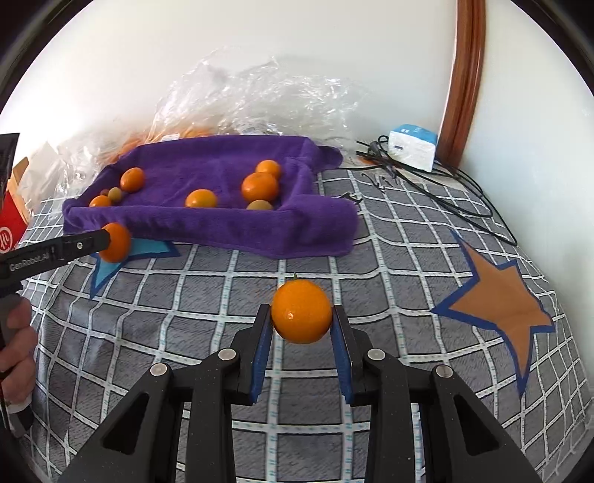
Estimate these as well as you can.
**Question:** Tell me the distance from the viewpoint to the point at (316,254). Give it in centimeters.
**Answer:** about 19.9 cm

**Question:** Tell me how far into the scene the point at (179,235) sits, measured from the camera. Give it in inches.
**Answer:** about 7.8 in

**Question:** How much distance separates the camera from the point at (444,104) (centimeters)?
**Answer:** about 39.7 cm

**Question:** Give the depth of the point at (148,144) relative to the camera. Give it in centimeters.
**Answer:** about 32.2 cm

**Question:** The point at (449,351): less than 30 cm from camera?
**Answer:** yes

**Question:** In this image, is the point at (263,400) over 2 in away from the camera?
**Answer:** yes

